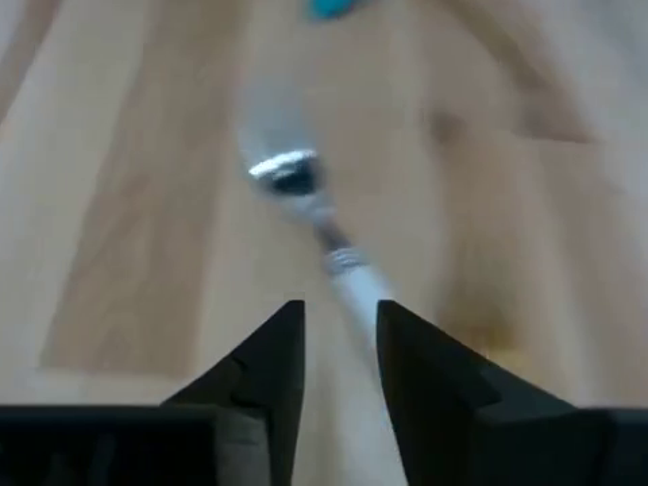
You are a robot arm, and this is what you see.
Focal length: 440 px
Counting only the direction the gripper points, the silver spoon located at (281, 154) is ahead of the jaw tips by 9.1cm.
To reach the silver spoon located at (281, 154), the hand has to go left.
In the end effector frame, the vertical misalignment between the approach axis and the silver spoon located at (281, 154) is 2.6cm up.
